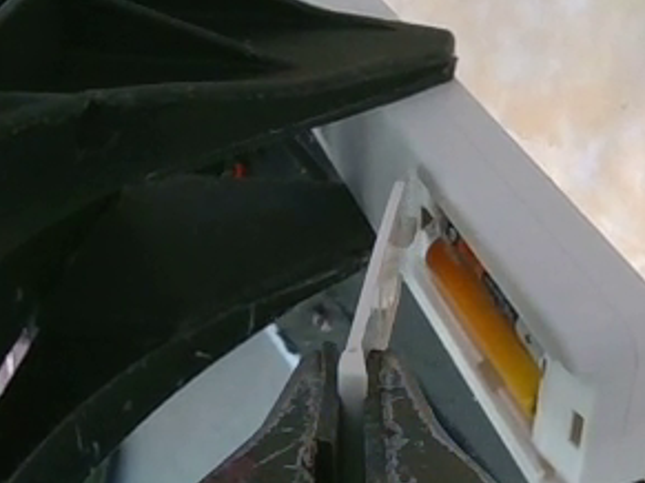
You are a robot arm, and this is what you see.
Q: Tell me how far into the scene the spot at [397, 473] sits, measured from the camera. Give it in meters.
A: 0.094 m
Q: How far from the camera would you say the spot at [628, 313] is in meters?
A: 0.140 m
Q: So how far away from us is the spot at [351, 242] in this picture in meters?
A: 0.212 m
